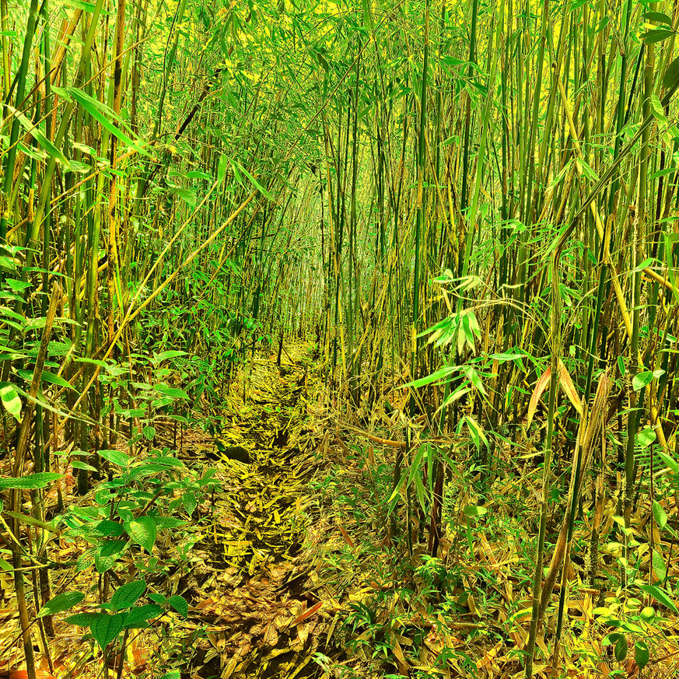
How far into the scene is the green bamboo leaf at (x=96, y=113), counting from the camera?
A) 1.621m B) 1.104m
B) 1.104m
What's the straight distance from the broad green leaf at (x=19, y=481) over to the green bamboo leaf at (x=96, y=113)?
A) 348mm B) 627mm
B) 627mm
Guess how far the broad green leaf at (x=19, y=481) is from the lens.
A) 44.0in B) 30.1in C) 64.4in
A) 44.0in
